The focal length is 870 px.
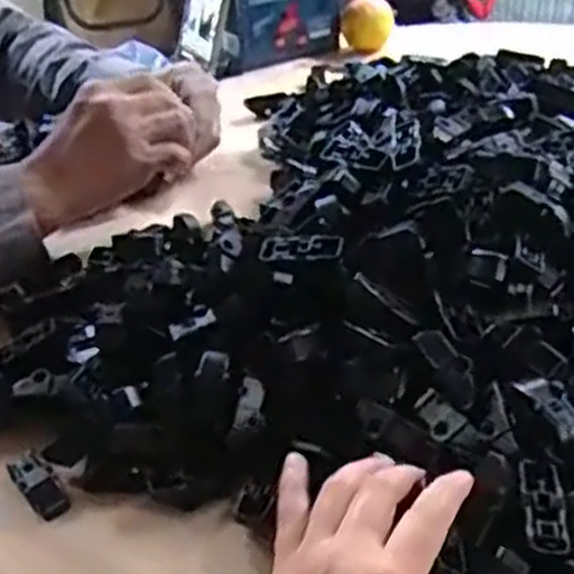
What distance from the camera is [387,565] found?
33.1 centimetres

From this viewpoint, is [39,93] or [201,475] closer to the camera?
[201,475]

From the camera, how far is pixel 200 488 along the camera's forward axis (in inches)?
17.92

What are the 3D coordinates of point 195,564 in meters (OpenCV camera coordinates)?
(-0.045, 0.138, 0.425)

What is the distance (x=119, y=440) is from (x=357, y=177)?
212mm

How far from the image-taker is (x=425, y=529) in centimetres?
34.8

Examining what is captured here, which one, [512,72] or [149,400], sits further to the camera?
[512,72]

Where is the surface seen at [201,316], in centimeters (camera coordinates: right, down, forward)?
(-5.1, 1.8, 51.5)

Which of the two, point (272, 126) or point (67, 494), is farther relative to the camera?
point (272, 126)

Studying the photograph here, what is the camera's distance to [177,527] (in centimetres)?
44.6

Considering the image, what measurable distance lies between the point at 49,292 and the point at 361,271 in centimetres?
24.9

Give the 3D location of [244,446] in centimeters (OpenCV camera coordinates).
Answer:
(-2.3, 8.6, 46.1)

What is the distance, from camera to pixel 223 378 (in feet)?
1.555

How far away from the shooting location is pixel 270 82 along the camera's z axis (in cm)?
108.4

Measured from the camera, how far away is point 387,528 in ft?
1.155

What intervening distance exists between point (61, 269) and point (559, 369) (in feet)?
1.225

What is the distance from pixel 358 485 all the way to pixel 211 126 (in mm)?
491

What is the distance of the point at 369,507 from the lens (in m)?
0.360

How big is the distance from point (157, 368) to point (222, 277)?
3.02 inches

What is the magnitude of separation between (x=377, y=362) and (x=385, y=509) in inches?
4.45

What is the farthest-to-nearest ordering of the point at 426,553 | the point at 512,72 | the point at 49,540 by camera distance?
the point at 512,72 > the point at 49,540 > the point at 426,553

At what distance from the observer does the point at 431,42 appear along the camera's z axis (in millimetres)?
1092

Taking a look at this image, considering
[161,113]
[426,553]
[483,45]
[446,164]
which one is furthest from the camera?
[483,45]
